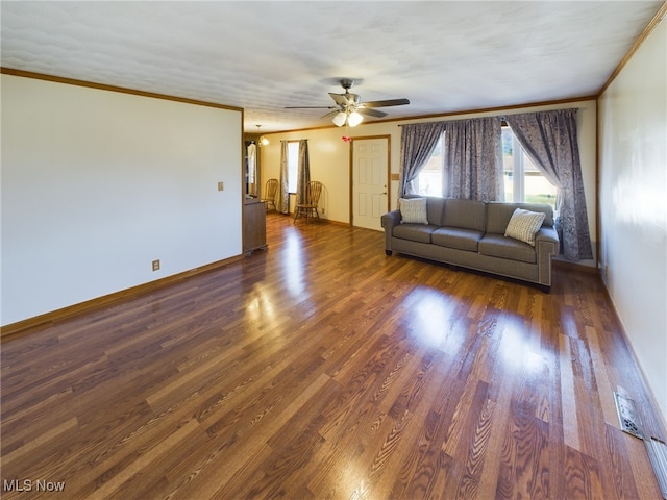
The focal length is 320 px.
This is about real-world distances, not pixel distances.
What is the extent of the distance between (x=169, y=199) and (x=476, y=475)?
4.05 m

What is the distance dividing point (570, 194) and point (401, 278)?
2496 mm

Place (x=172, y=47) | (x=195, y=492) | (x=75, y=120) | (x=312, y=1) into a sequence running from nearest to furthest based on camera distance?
(x=195, y=492) < (x=312, y=1) < (x=172, y=47) < (x=75, y=120)

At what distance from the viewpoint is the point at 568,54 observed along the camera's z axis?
100 inches

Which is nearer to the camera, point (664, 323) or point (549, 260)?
point (664, 323)

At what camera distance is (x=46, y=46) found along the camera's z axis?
225 centimetres

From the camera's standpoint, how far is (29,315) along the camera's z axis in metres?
2.90

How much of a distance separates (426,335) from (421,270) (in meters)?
1.80

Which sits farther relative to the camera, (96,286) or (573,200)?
(573,200)

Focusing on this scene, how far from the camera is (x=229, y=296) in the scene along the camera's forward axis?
3566mm

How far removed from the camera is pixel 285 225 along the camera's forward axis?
296 inches

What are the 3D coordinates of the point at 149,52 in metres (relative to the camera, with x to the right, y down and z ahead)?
(-1.42, -1.52, 2.43)

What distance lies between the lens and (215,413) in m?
1.87

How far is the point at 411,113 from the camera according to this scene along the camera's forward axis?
209 inches

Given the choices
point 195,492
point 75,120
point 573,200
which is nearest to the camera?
point 195,492

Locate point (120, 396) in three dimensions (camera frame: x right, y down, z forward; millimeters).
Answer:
(-1362, 936, 2016)

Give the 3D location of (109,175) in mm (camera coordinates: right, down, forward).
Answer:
(-2378, -793, 3354)

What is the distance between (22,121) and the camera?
2732 millimetres

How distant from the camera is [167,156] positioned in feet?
12.6

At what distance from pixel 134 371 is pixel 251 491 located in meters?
1.38

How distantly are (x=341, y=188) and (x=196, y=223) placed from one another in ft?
12.3

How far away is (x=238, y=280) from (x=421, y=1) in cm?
338

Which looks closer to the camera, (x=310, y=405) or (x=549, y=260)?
(x=310, y=405)
